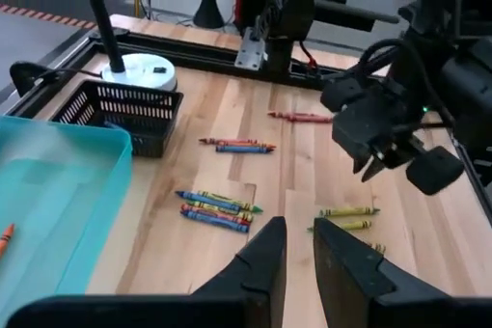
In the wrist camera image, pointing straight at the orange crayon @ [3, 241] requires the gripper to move down.
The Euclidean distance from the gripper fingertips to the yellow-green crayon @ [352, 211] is 35.2 cm.
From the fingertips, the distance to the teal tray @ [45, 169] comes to 44.5 cm.
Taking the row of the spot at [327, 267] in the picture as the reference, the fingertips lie above it.
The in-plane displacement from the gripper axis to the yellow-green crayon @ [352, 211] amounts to 10.2 cm right and 14.3 cm down.
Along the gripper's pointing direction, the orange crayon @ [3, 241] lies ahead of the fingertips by 19.8 cm.
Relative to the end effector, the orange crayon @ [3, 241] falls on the left.
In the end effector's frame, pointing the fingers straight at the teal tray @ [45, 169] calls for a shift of 31.9 cm left and 7.8 cm down.
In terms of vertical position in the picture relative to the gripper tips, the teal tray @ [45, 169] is further up.
